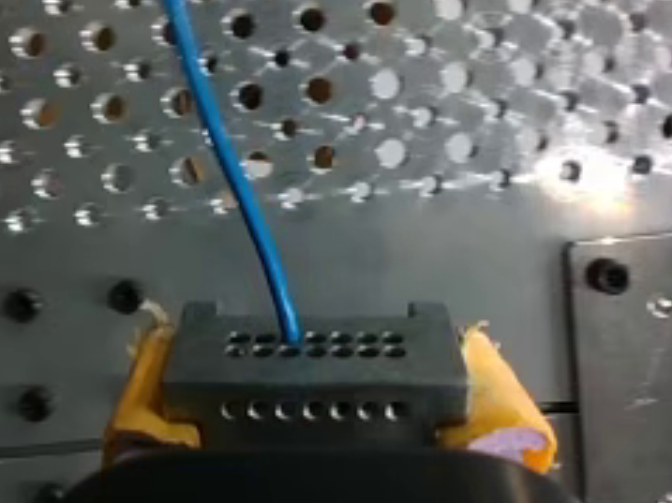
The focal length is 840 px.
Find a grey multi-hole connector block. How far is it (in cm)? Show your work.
Pixel: (358, 386)
Opposite edges: (164, 375), (465, 375)
Apparent size = 465 − 164 = 301 px
Physical size ≈ 4.0 cm
Depth = focal length × physical size ÷ apparent size = 840 × 4.0 ÷ 301 = 11.2 cm
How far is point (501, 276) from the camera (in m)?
0.248
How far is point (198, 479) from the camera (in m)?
0.080
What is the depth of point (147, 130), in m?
0.243
